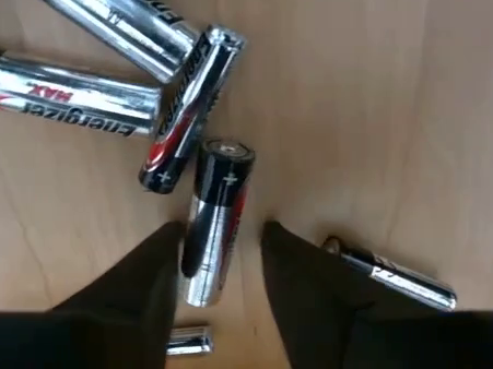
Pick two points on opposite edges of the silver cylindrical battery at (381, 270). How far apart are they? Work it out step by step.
Real size ≈ 4.5 cm
Edge pixels: (322, 245), (456, 303)
Size in the image = sqrt((456 - 322)^2 + (303 - 245)^2) = 146 px
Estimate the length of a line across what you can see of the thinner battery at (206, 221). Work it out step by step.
Real size ≈ 1.3 cm
Edge pixels: (189, 217), (237, 229)
Size in the image = sqrt((237 - 189)^2 + (229 - 217)^2) = 49 px
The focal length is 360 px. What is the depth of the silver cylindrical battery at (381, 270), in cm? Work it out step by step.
Depth = focal length * real size / size in the image = 360 * 4.5 / 146 = 11.1 cm
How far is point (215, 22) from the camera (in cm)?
8.0
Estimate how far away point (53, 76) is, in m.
0.078
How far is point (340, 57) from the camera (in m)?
0.082
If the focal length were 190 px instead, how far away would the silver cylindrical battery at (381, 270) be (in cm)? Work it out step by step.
Depth = focal length * real size / size in the image = 190 * 4.5 / 146 = 5.9 cm
